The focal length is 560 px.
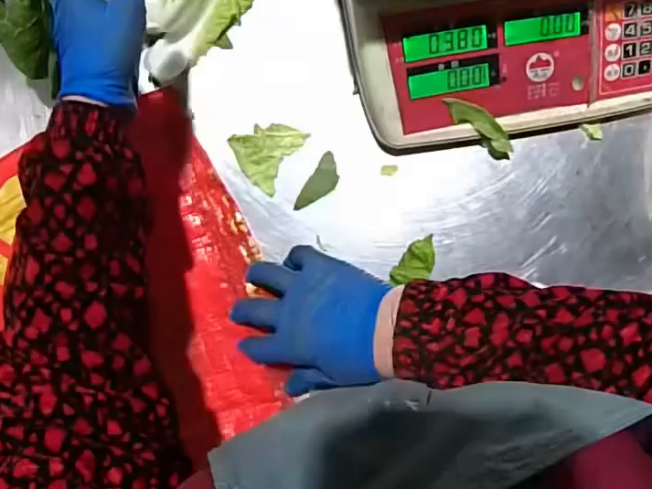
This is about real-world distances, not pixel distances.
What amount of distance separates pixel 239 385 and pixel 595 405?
1.062 feet

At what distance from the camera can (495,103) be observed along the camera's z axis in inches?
16.62

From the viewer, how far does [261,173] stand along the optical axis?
0.468m

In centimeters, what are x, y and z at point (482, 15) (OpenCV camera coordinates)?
(11.1, -16.4, 37.0)

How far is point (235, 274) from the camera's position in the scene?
475 mm

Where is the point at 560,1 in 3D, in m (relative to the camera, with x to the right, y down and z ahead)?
(0.172, -0.179, 0.362)

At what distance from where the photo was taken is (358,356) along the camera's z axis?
38.5cm

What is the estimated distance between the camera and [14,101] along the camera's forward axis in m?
0.488

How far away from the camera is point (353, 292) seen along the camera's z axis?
401mm

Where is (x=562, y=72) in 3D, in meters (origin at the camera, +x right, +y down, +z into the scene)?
(0.188, -0.136, 0.406)

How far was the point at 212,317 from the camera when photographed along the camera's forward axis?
0.479 metres

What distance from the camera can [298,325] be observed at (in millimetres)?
412

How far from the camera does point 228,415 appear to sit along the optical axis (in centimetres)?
47.7
